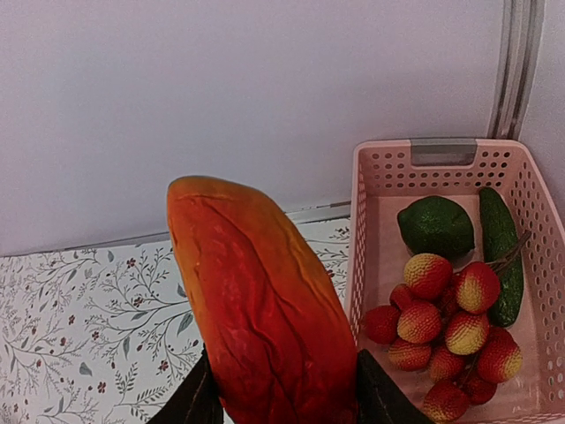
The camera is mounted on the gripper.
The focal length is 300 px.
What's the depth to the point at [235, 20]? Give it in cm. Roughly is fine.
about 23 centimetres
Report the point-to-point distance between the point at [47, 261] and the point at [223, 122]. Give it in cm. Roughly is fine.
about 51 centimetres
Say the depth of the point at [192, 407]. Give it in cm. Roughly is fine.
about 6 centimetres
